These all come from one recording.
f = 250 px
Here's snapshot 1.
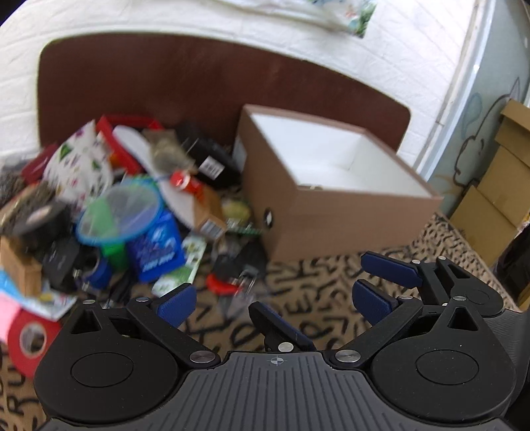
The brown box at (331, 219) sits 28.7 cm from the camera.
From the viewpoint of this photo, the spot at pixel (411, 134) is 66.6 cm away.
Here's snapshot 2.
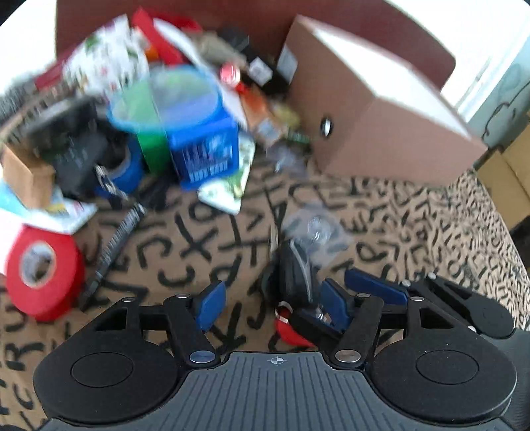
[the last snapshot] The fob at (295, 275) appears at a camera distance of 15.0 cm.
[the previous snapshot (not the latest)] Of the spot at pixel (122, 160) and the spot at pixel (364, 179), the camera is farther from the spot at pixel (364, 179).
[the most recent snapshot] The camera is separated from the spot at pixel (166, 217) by 18.4 cm.
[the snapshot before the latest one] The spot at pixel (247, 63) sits 36.8 cm from the camera.
